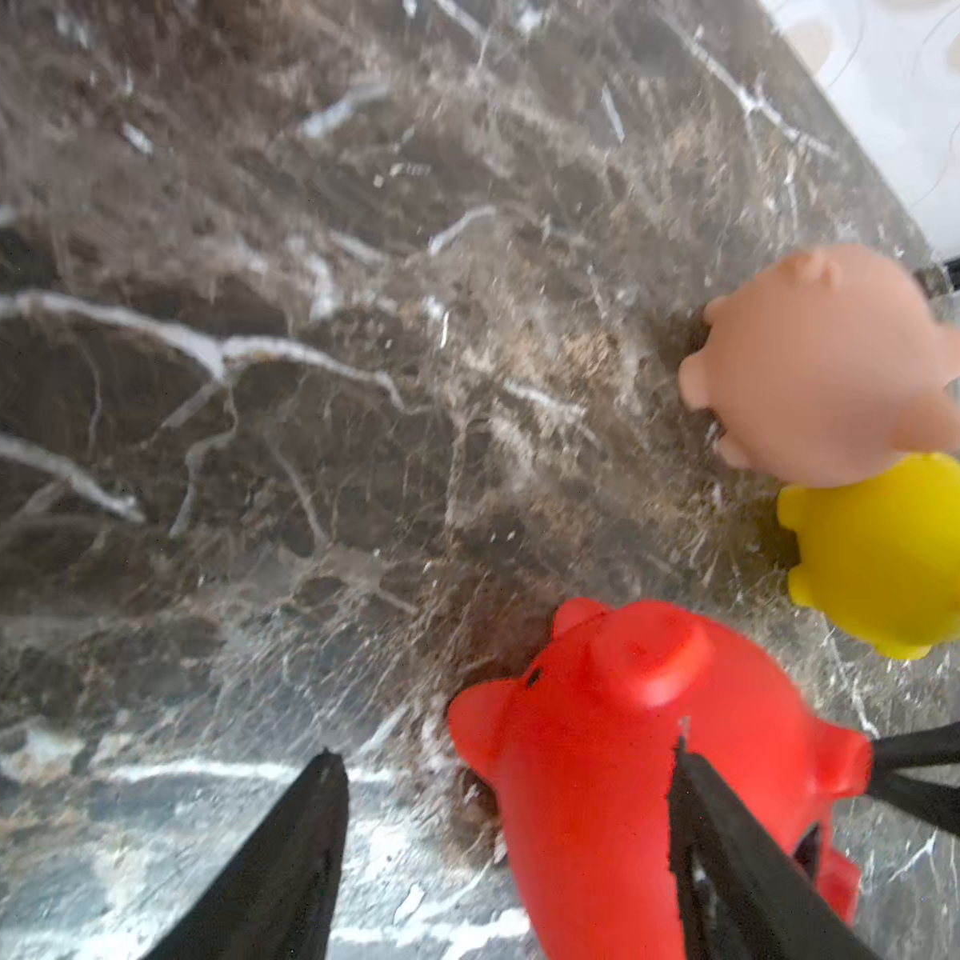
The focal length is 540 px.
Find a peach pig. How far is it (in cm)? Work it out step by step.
Pixel: (826, 366)
Endpoints: (798, 250), (862, 480)
Size in the image = √((862 − 798)² + (480 − 250)²) = 239 px
Real size ≈ 11.0 cm
Distance = focal length × real size ÷ size in the image = 540 × 11.0 ÷ 239 = 24.9 cm
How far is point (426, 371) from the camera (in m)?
0.200
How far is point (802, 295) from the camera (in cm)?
24.5
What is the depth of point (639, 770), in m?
0.136
